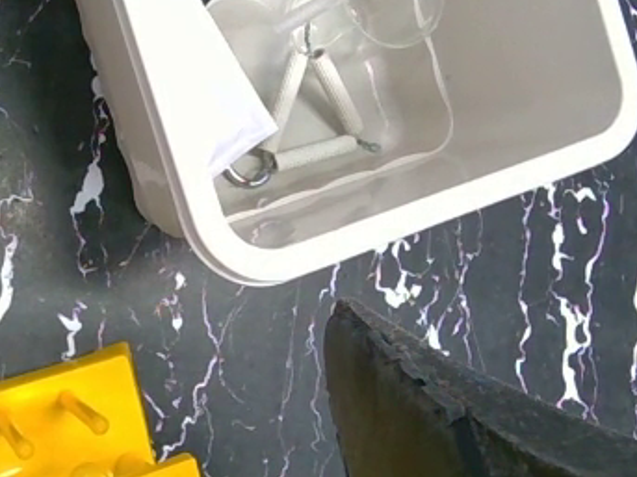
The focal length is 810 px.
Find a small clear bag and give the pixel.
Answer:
(205, 78)

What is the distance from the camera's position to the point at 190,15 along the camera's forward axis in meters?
0.40

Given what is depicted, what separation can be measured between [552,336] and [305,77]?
0.747ft

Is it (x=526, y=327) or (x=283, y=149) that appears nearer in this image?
(x=283, y=149)

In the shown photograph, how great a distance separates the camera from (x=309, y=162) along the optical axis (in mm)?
456

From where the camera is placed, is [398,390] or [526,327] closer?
[398,390]

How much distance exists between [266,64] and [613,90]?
17.3cm

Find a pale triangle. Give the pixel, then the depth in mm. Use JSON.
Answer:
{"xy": [318, 116], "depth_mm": 462}

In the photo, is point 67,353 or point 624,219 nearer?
point 67,353

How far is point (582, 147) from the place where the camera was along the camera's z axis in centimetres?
35.9

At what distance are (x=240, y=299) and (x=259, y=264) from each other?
159 millimetres

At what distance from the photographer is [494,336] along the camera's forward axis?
52.1 cm

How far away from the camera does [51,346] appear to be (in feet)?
1.28

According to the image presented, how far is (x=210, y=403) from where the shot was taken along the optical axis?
432 millimetres

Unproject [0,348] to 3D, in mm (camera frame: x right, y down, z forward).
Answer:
(-156, 55, 378)

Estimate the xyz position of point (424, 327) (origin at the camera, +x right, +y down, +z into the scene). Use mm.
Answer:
(59, 52, 497)

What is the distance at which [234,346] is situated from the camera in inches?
17.29

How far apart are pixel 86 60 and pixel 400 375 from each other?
0.34m

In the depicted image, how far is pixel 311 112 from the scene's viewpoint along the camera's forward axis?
0.46 metres
